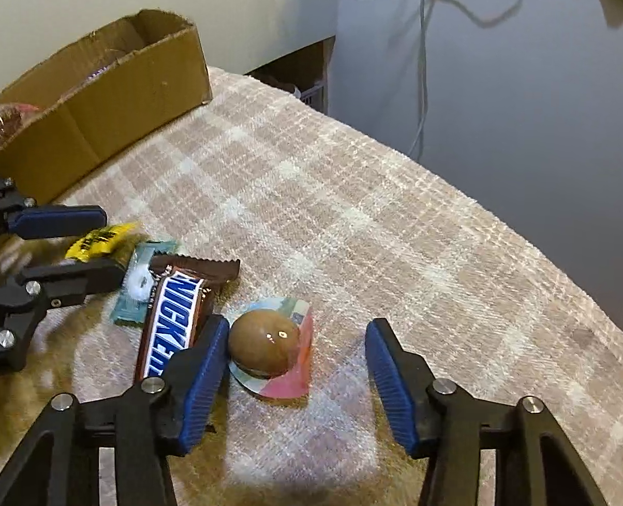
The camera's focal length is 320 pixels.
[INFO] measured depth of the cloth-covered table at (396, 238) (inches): 5.9
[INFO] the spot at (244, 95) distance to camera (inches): 8.3
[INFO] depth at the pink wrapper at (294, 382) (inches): 4.5
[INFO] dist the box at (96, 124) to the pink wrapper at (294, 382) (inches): 7.5
